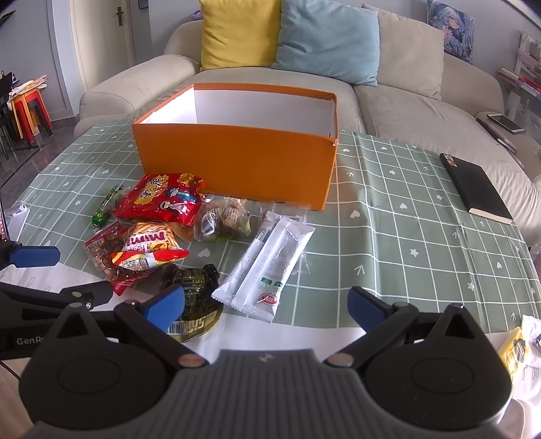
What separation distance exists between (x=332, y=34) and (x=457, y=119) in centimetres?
59.3

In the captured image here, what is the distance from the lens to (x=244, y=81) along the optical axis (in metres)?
0.768

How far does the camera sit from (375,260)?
29.5 cm

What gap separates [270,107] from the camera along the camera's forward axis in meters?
0.455

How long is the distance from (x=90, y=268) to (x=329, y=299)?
0.306 meters

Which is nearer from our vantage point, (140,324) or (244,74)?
(140,324)

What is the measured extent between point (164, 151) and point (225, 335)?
0.261 meters

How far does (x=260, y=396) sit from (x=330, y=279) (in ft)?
0.811

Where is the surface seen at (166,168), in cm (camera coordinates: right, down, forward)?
(-15.2, -9.0, 35.6)

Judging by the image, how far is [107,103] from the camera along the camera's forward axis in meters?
0.687

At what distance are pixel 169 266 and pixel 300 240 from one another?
0.148 meters

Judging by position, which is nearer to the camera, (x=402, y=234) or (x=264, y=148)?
(x=264, y=148)

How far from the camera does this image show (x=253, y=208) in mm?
354

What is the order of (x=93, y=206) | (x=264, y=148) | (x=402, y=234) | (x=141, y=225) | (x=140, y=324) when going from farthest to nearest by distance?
(x=93, y=206), (x=402, y=234), (x=264, y=148), (x=141, y=225), (x=140, y=324)

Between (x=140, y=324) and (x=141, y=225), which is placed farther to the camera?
(x=141, y=225)

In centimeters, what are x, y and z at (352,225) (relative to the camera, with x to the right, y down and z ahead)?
(11.6, -0.4, 33.1)

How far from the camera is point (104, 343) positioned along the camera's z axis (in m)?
0.055

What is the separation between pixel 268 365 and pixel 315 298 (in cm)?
22.1

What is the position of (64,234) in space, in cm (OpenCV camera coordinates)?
(-33.0, 1.1, 31.5)

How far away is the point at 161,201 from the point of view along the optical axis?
0.957ft

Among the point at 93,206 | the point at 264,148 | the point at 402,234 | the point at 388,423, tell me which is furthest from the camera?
the point at 93,206

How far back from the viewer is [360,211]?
344 mm

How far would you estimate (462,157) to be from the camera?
1.725 feet
